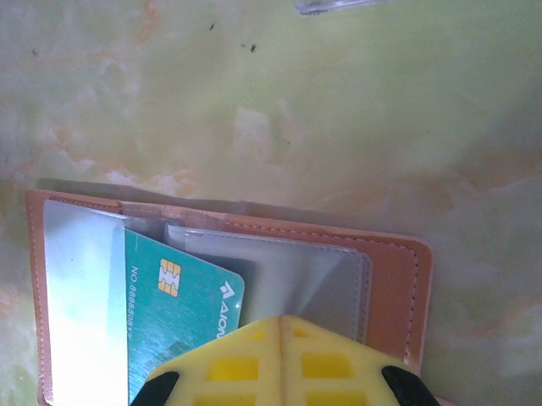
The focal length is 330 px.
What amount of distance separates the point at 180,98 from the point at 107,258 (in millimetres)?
71

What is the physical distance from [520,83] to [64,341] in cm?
19.3

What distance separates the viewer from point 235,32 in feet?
0.33

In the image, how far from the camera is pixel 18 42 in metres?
0.14

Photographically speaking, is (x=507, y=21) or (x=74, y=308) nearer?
(x=507, y=21)

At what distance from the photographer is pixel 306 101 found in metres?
0.09

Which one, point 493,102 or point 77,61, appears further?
point 77,61

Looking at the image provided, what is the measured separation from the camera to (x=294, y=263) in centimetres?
9.8

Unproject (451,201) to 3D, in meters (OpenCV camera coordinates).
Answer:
(0.043, 0.000, 0.080)

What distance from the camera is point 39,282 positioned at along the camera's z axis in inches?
6.10

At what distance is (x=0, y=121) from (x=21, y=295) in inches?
3.38

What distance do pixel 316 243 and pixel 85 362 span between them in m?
0.12

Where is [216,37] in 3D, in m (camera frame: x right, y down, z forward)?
(-0.018, -0.052, 0.102)

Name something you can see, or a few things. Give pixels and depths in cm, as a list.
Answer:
- teal credit card (182, 314): 11.3 cm

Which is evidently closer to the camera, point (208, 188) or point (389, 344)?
point (389, 344)

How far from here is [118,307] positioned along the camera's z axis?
0.429ft

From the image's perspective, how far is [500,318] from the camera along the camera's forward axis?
0.08 metres

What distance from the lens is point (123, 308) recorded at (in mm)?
129
